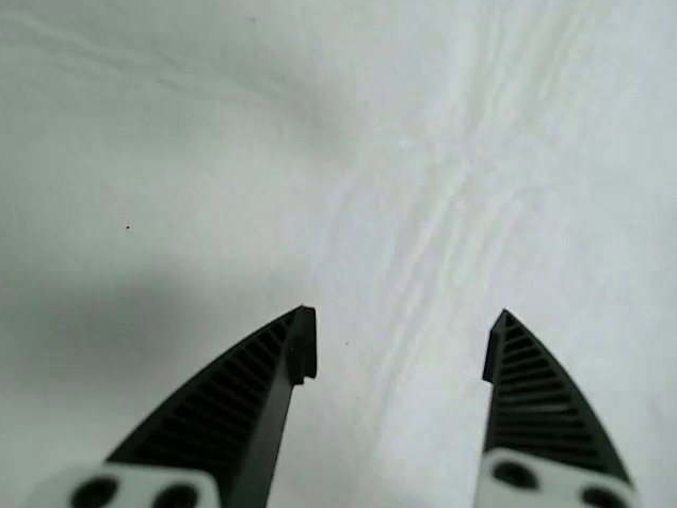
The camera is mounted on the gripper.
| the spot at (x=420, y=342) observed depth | 19.7 cm |
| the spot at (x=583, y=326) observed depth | 19.4 cm |
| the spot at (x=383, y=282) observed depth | 18.7 cm |
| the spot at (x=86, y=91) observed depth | 16.2 cm |
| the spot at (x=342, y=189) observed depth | 17.4 cm |
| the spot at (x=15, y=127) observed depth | 16.7 cm |
